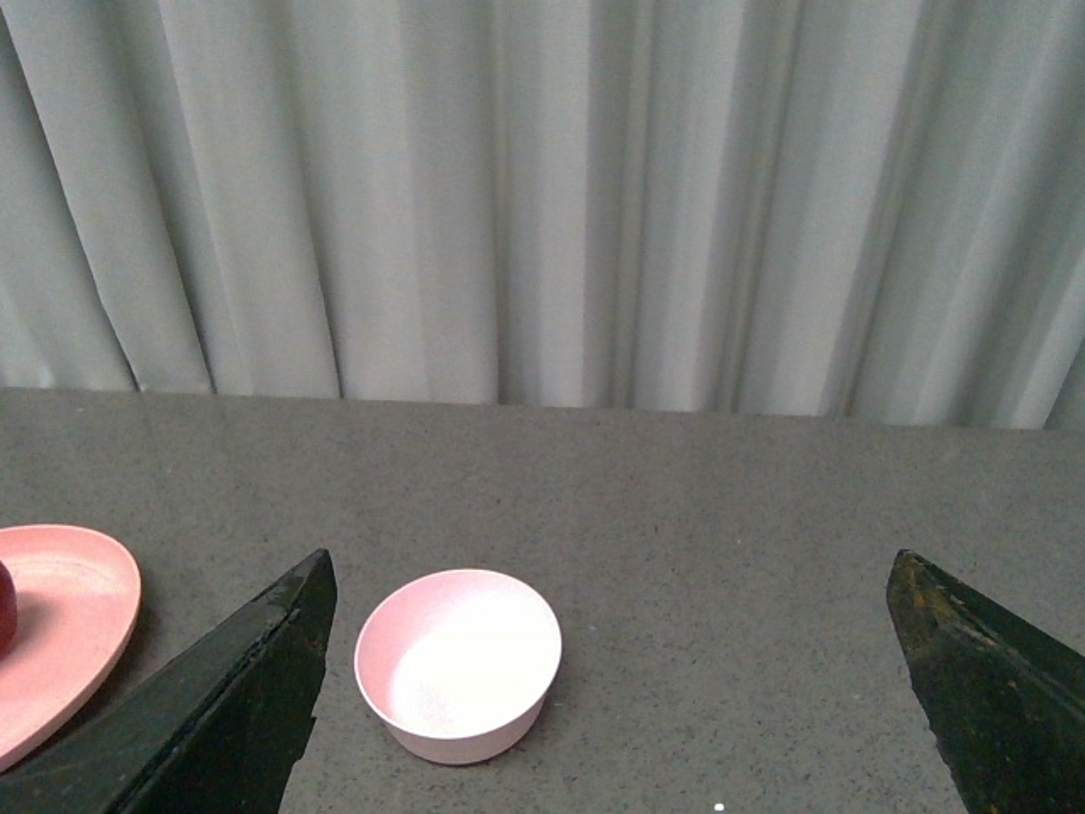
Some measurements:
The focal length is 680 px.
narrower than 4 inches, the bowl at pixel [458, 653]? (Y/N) N.
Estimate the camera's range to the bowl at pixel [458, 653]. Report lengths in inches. 17.4 inches.
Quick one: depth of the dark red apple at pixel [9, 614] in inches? 17.1 inches.
